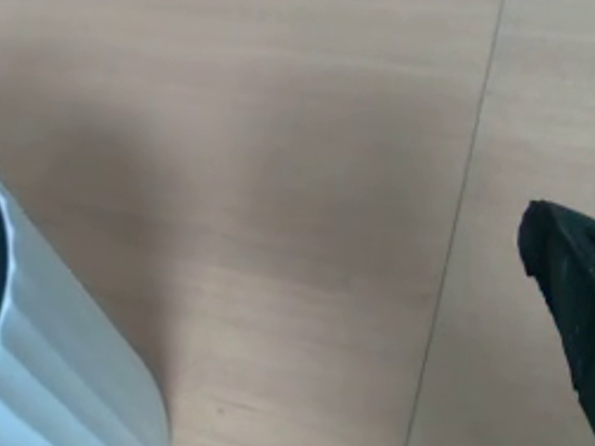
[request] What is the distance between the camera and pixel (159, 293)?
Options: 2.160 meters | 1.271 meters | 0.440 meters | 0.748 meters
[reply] 0.440 meters
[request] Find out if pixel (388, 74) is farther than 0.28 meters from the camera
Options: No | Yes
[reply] Yes
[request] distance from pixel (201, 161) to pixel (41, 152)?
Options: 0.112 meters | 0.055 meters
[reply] 0.112 meters
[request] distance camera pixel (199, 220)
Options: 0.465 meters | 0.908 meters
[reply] 0.465 meters
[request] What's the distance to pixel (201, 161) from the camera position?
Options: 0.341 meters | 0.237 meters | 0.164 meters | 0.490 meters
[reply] 0.490 meters
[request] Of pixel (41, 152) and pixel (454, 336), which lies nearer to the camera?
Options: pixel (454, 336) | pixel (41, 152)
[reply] pixel (454, 336)
